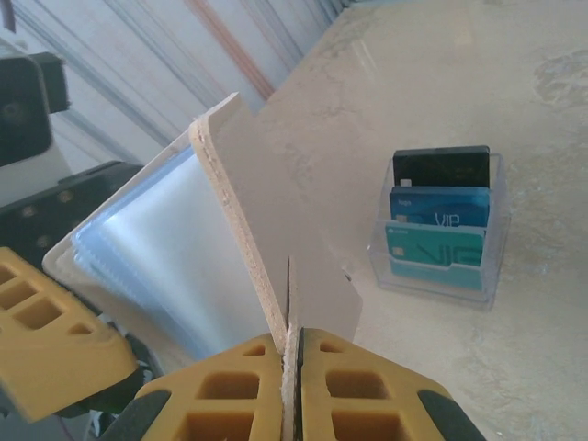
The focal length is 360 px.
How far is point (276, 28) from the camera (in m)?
0.749
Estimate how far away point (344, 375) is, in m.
0.072
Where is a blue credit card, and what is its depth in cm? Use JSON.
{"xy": [429, 206], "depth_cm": 32.8}
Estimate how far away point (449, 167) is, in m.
0.323
